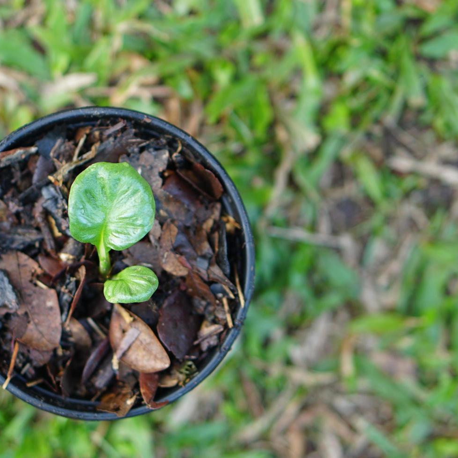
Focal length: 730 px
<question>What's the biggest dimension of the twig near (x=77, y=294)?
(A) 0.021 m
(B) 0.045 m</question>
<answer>A</answer>
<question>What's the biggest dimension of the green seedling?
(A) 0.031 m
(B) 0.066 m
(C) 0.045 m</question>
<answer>C</answer>
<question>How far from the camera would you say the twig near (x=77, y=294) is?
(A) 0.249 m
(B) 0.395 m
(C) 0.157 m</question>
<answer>A</answer>
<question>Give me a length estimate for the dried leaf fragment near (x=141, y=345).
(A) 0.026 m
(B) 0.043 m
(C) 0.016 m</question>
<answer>A</answer>
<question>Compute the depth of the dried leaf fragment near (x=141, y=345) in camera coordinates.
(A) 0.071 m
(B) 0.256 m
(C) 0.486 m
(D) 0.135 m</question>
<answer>B</answer>
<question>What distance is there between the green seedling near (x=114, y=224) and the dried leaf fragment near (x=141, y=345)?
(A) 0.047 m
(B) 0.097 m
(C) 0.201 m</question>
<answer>A</answer>
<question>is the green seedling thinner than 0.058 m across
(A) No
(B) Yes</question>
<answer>B</answer>
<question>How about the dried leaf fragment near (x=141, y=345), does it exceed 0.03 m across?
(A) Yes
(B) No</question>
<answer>B</answer>
